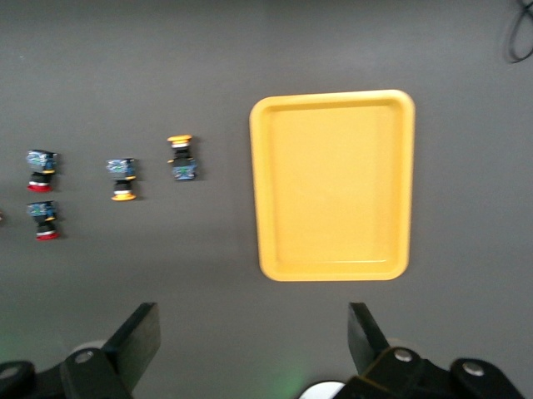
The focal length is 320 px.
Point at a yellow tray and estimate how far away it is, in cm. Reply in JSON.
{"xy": [333, 98], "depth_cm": 52.1}
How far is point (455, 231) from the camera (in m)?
0.581
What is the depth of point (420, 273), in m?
0.606
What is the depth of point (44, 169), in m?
0.613
